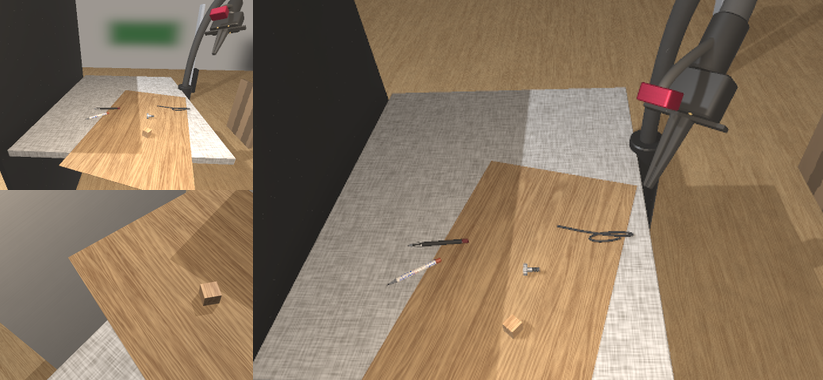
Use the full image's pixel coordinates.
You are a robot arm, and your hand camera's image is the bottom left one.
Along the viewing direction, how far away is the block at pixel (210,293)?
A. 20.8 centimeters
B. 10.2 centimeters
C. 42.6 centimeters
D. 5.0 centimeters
C

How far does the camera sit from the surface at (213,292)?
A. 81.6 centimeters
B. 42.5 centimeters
B

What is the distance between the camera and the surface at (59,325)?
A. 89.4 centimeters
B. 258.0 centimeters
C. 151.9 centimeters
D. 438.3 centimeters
A

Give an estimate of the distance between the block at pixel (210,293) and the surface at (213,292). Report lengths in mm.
5 millimeters

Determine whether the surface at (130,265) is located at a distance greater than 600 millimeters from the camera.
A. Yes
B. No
B

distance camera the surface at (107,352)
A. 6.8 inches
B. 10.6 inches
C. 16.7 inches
C

